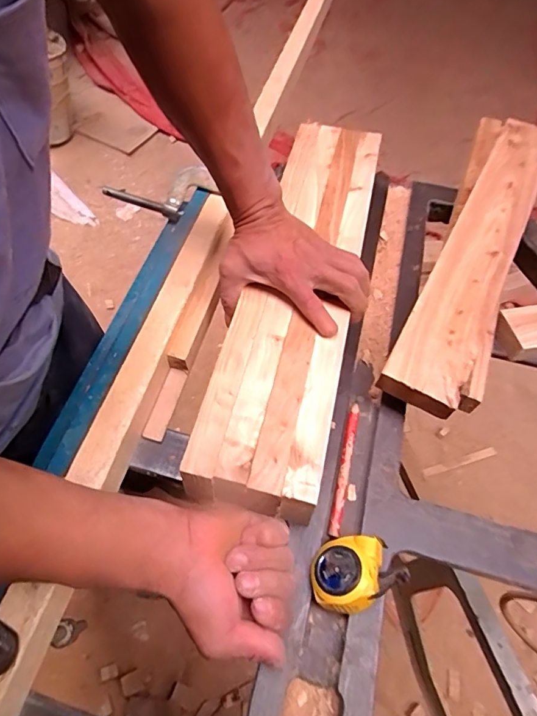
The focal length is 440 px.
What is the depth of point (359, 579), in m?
0.362
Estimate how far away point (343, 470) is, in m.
0.446
